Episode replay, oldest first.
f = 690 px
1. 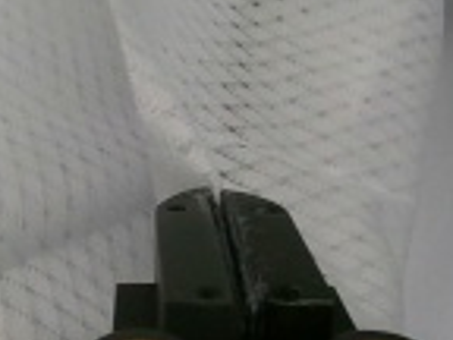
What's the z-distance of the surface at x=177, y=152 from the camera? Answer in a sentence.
Measured from the camera, the surface at x=177, y=152 is 152 mm away.
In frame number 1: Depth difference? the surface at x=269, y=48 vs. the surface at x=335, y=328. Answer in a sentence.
With the surface at x=335, y=328 set to zero depth, the surface at x=269, y=48 sits at 81 mm.
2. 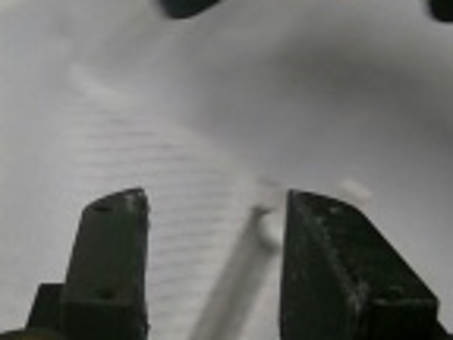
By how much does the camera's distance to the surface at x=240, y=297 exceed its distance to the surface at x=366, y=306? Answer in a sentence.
Along the viewing axis, the surface at x=240, y=297 lies beyond the surface at x=366, y=306 by 165 mm.
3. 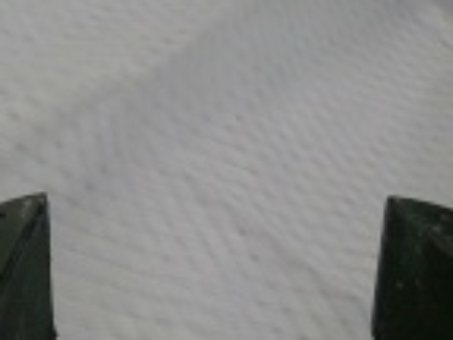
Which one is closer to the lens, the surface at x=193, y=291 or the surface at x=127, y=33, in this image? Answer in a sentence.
From the camera's viewpoint, the closer of the surface at x=193, y=291 and the surface at x=127, y=33 is the surface at x=193, y=291.
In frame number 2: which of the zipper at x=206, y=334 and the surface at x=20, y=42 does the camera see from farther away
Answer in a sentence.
Of the zipper at x=206, y=334 and the surface at x=20, y=42, the one sitting further away is the surface at x=20, y=42.
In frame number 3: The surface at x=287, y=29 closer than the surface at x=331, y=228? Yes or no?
No.
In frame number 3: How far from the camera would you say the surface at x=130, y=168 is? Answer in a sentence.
The distance between the camera and the surface at x=130, y=168 comes out to 186 mm.
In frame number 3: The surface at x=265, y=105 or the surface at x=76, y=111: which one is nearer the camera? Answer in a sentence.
Of the surface at x=265, y=105 and the surface at x=76, y=111, the one in front from the camera's view is the surface at x=76, y=111.
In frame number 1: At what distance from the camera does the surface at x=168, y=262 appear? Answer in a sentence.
The distance between the camera and the surface at x=168, y=262 comes out to 93 mm.
